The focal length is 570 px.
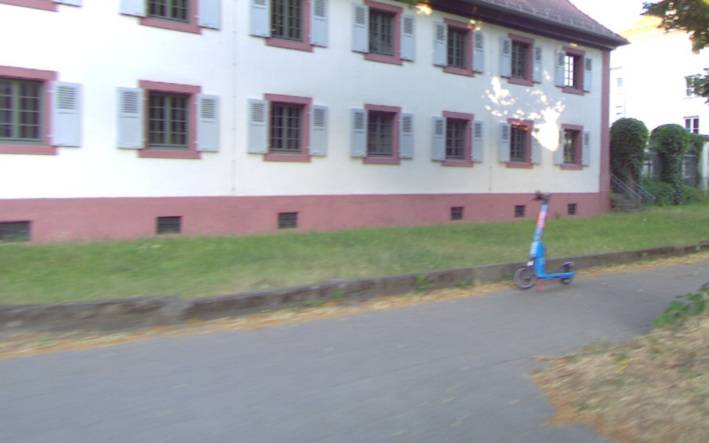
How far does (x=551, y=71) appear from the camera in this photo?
20996 millimetres

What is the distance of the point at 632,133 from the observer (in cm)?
2361

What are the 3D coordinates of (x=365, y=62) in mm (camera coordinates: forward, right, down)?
(16708, 329, -4508)

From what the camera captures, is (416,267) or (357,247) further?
(357,247)

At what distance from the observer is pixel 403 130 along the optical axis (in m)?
17.6

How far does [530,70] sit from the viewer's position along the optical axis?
20497mm

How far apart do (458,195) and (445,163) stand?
1163 mm

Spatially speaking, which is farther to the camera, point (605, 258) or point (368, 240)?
point (368, 240)

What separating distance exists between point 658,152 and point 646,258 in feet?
63.0

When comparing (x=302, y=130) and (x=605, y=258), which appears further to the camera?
(x=302, y=130)

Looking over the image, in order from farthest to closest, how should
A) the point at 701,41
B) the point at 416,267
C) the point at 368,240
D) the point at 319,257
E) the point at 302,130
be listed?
1. the point at 701,41
2. the point at 302,130
3. the point at 368,240
4. the point at 319,257
5. the point at 416,267

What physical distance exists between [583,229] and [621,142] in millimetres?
12010

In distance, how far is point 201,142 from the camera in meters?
14.5

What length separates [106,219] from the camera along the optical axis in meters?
13.5

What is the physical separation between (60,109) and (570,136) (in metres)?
17.7

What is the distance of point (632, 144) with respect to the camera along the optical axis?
23736 mm

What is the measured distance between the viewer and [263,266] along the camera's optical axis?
8389 millimetres

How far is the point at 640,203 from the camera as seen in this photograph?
23.4m

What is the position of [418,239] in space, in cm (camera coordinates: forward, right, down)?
(1130, 128, 33)

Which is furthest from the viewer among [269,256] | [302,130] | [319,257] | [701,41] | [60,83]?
[701,41]

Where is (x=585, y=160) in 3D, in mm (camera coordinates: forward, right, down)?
(22268, 9377, -2351)

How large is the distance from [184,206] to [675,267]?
35.7 ft

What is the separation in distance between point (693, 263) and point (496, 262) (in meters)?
4.00
